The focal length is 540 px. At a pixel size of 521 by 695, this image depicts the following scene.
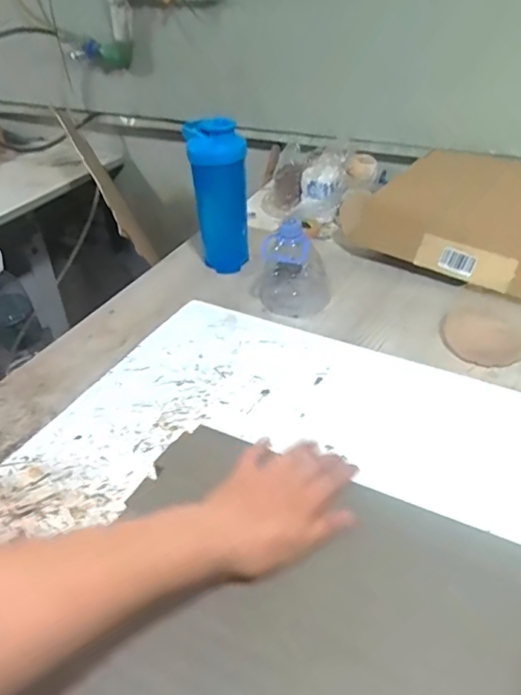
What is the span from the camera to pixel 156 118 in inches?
57.53

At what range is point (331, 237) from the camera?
3.376 feet

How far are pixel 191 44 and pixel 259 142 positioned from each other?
0.886ft

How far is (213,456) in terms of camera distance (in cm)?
49.8

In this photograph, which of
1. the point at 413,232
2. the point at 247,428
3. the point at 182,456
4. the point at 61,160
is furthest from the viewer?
the point at 61,160

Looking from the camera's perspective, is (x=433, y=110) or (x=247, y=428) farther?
(x=433, y=110)

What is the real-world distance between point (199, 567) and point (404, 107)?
4.370ft

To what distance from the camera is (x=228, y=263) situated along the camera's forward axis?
0.93 metres

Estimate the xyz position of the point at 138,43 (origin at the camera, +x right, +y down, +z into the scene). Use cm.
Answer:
(-27.2, -67.6, 121.2)

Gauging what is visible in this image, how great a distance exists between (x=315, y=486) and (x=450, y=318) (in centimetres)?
39.9

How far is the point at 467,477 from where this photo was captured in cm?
56.4

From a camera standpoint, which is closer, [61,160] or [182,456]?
[182,456]

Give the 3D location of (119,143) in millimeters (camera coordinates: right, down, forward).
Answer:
(-379, -546, 1461)

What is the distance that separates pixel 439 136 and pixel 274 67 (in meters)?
0.49

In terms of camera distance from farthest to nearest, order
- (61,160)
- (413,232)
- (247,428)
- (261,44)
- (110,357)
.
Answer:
(61,160) > (261,44) > (413,232) > (110,357) > (247,428)

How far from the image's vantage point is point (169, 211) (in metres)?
1.56

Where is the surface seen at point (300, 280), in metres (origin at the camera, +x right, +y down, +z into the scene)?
(0.059, -0.098, 0.791)

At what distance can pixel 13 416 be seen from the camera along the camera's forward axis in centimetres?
65.3

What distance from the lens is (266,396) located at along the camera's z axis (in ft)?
2.15

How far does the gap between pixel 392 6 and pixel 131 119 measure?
0.68 m

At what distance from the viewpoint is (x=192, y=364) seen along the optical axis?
27.67 inches

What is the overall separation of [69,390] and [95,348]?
0.09m
